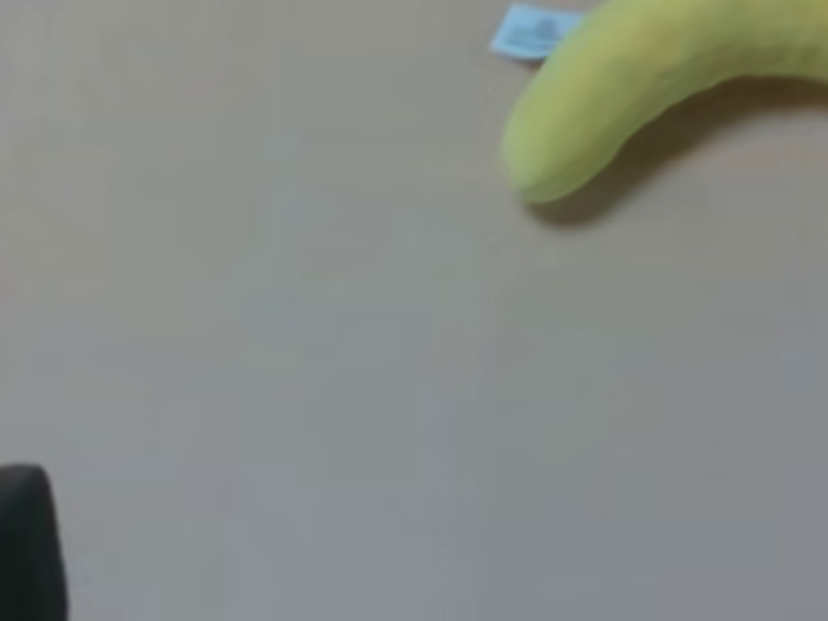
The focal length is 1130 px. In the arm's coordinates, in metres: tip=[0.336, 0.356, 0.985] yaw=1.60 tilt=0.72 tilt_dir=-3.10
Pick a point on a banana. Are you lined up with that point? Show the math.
Banana: pixel (758, 36)
Where the gripper would land if it went straight down: (451, 594)
Offset right in the image ≈ 0.104 m
Offset up in the image ≈ 0.176 m
Image right, in the arm's axes = (cos(yaw), sin(yaw)) = (cos(1.60), sin(1.60)) = (-0.029, 1.000)
Image up, in the arm's axes = (-sin(yaw), cos(yaw)) = (-1.000, -0.029)
Move = offset right × image right + offset up × image up = 0.104 × (-0.029, 1.000) + 0.176 × (-1.000, -0.029) = (-0.179, 0.099) m
Goal = tip + move = (0.336, 0.356) + (-0.179, 0.099) = (0.157, 0.455) m
Length of the move = √((-0.179)² + 0.099²) = 0.205 m
Lined up (within 0.02 m)? 0.205 ≥ 0.02, so no
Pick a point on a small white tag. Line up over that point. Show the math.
Small white tag: pixel (532, 32)
Where the gripper would land if it went straight down: (451, 594)
Offset right in the image ≈ 0.033 m
Offset up in the image ≈ 0.202 m
Image right, in the arm's axes = (cos(yaw), sin(yaw)) = (cos(1.60), sin(1.60)) = (-0.029, 1.000)
Image up, in the arm's axes = (-sin(yaw), cos(yaw)) = (-1.000, -0.029)
Move = offset right × image right + offset up × image up = 0.033 × (-0.029, 1.000) + 0.202 × (-1.000, -0.029) = (-0.203, 0.027) m
Goal = tip + move = (0.336, 0.356) + (-0.203, 0.027) = (0.133, 0.383) m
Length of the move = √((-0.203)² + 0.027²) = 0.205 m
Already lined up (within 0.02 m)? 0.205 ≥ 0.02, so no
